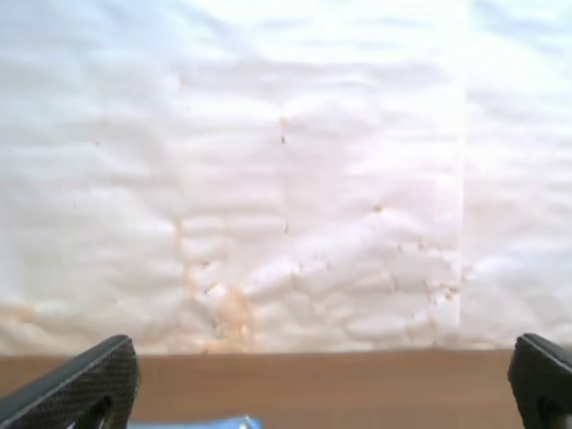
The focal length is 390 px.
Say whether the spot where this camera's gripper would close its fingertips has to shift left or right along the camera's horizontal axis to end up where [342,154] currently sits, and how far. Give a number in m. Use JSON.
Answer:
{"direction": "right", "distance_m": 0.087}

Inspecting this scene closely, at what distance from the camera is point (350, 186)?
2.091ft

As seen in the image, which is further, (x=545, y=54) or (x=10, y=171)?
(x=10, y=171)

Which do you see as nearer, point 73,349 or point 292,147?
point 292,147

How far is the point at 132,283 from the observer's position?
0.673 metres

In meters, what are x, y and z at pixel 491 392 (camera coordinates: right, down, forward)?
(0.297, 0.258, 0.533)

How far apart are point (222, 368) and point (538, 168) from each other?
0.621 meters

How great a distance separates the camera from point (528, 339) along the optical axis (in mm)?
83

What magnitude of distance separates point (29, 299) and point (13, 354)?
10.4 cm

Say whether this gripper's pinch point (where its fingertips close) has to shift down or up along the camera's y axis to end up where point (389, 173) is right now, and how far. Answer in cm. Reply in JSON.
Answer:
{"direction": "up", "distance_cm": 10.4}

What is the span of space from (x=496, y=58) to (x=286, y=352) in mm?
602

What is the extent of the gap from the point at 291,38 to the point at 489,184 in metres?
0.403

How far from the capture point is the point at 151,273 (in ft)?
2.198

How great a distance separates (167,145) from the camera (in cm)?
64.1

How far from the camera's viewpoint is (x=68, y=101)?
0.639 metres

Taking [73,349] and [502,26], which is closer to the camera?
[502,26]

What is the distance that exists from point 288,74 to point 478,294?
1.613 feet

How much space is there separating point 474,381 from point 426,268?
7.37 inches

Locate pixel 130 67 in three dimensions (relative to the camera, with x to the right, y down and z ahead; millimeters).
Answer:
(-244, -232, 627)

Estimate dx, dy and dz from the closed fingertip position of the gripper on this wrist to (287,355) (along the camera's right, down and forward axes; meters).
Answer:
(-0.003, 0.206, 0.567)

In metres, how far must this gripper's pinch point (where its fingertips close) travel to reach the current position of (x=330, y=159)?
0.556

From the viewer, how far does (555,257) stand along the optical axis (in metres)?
0.637

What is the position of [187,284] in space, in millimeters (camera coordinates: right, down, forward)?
(-165, 119, 670)

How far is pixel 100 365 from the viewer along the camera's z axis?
9.0 cm

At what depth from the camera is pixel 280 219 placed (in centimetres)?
65.0
